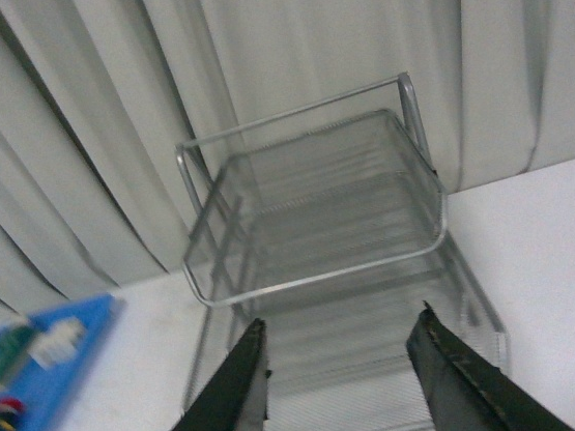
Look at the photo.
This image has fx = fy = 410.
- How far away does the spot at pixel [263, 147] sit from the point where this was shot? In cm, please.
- Close to 62.8 cm.
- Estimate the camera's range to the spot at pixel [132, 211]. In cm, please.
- Roughly 67.7 cm.
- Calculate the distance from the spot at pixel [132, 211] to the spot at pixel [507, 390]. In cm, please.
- They're about 67.6 cm apart.
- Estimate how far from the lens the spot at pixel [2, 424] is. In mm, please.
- It's roughly 566 mm from the lens.
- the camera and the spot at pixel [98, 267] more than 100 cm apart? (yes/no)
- no
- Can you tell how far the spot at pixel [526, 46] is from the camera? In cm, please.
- Depth: 55.8 cm.
